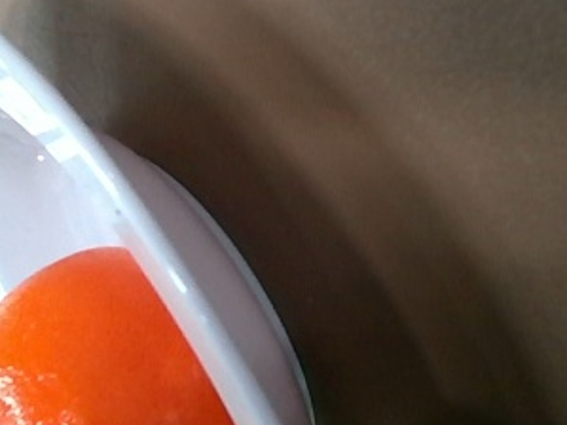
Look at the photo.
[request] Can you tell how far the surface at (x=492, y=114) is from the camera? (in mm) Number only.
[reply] 93
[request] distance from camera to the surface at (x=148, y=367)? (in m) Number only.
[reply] 0.158
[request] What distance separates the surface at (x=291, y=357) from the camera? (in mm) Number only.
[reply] 157
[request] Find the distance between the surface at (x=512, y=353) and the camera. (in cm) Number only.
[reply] 11.2
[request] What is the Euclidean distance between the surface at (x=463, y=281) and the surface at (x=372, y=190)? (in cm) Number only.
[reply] 2.1
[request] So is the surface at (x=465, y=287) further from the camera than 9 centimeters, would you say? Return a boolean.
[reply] true
